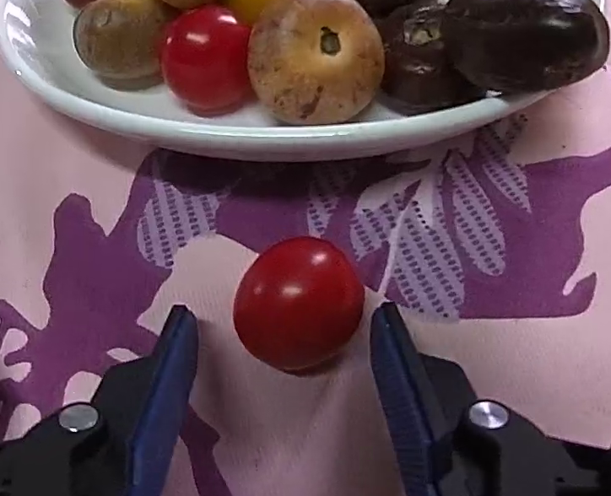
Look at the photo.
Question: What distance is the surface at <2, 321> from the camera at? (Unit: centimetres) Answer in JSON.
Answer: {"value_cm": 13.2}

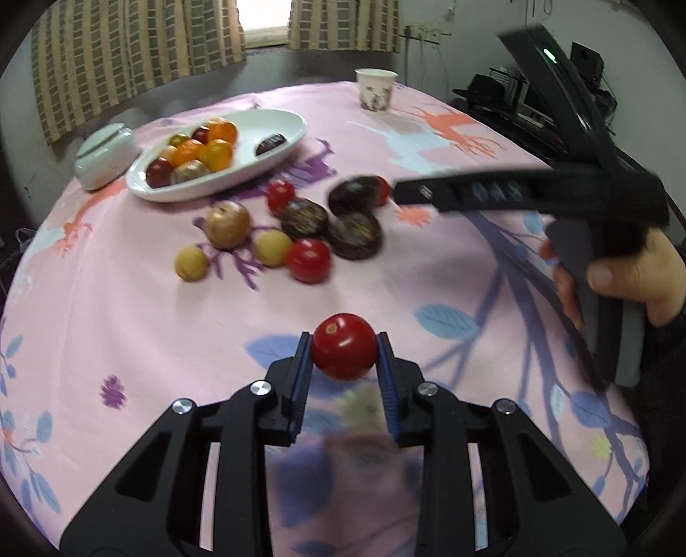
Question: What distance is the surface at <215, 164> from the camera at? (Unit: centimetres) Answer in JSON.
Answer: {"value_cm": 25.7}

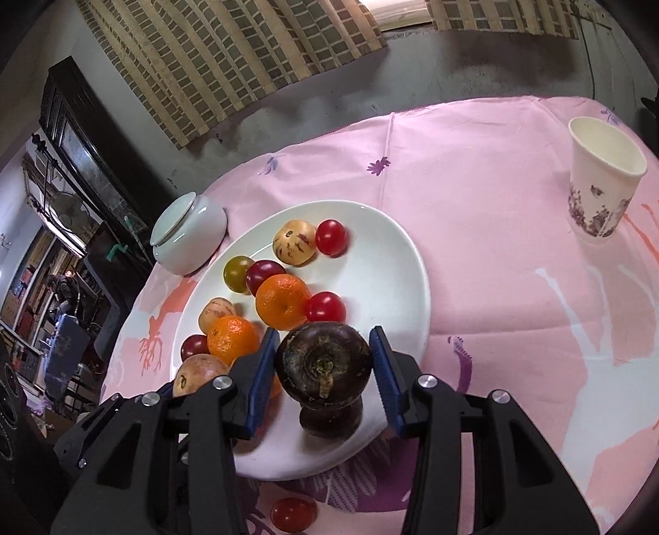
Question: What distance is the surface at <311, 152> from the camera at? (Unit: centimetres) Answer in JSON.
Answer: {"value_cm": 38.7}

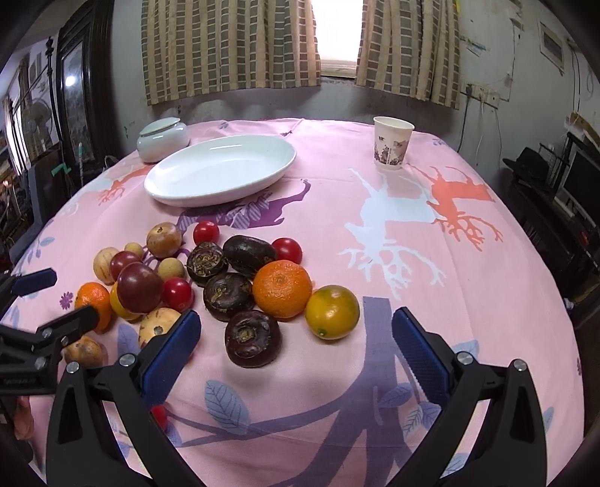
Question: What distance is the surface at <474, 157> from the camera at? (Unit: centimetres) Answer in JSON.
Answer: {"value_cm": 87.1}

